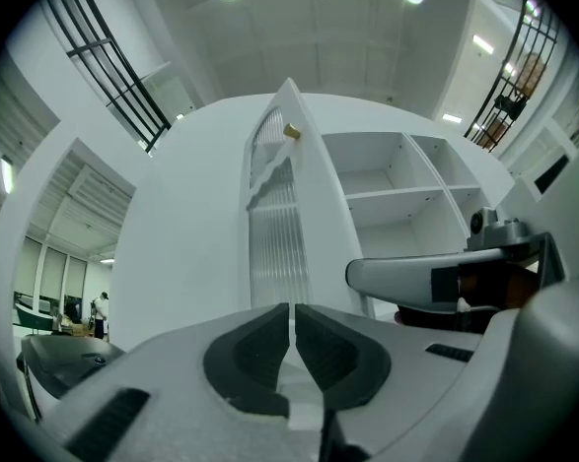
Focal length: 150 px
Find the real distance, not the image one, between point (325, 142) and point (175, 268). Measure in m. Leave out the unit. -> 0.965
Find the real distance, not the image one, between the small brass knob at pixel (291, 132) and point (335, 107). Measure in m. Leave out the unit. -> 1.336
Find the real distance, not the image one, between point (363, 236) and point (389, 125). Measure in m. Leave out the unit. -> 1.035
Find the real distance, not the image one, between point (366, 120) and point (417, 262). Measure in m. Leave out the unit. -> 1.358
